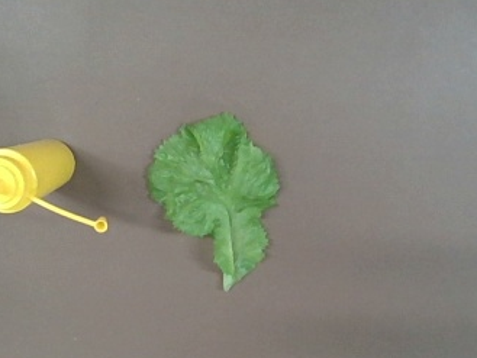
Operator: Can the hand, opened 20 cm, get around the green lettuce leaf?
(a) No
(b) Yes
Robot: (b) Yes
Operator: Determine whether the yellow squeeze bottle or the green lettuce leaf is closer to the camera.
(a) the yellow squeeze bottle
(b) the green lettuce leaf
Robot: (a) the yellow squeeze bottle
